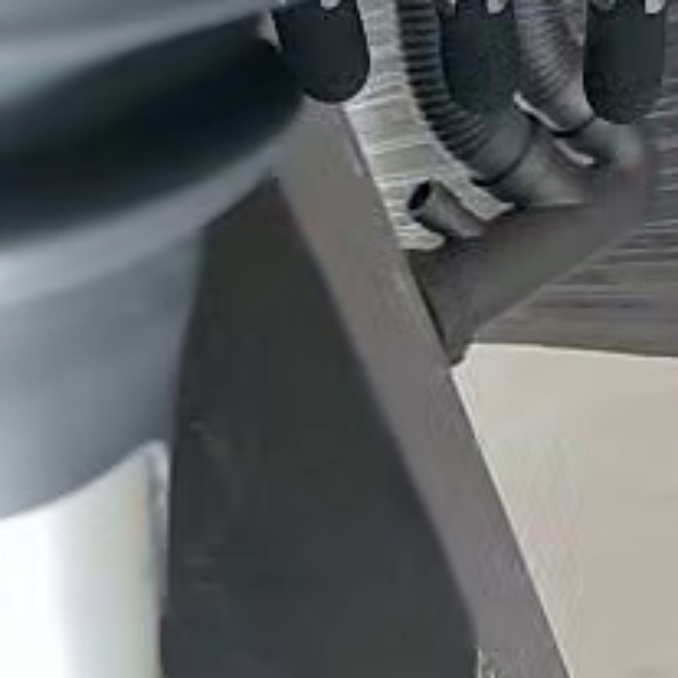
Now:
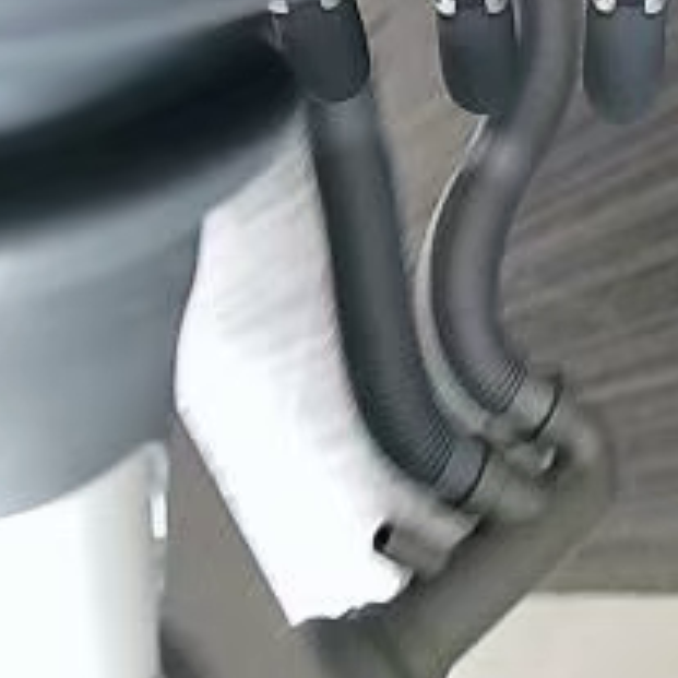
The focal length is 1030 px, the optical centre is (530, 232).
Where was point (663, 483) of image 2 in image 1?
[673, 247]
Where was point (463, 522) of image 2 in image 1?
[500, 201]
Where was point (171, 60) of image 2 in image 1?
on the gripper
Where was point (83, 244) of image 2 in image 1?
on the gripper
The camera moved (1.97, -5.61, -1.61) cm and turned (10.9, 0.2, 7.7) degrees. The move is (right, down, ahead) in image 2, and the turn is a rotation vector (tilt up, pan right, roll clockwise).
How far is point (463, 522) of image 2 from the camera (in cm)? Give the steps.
In image 1: (500, 201)
Lens distortion: small
Without the rotation = (500, 201) rotated by (-10.9, -0.2, -7.7) degrees = (505, 402)
Parallax in y = 402 - 522 = -120 px
Pixels from centre = 402 - 232 = 170 px
Depth = (focal length * move down - pixels from centre * move ahead) / parallax = (1030 * (-5.61) - 170 * (-1.61)) / (-120) = (-5778.3 - (-273.7)) / (-120) = -5504.6 / (-120) = 45.9 cm
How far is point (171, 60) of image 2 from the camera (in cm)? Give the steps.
In image 1: it moves with the camera, so can't triangulate
Depth by eye: about 6.1 cm
